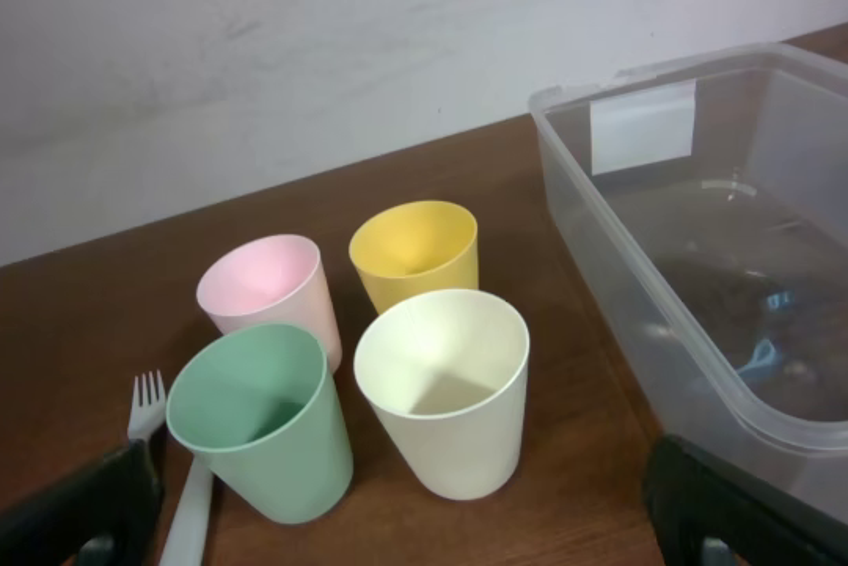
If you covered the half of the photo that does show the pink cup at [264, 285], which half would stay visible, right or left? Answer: right
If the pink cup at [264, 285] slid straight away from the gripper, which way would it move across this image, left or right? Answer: left
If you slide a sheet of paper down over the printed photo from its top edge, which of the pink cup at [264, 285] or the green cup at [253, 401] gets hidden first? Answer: the pink cup
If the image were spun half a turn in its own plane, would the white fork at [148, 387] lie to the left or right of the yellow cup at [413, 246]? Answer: right
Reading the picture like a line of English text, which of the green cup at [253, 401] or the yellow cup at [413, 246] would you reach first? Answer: the green cup
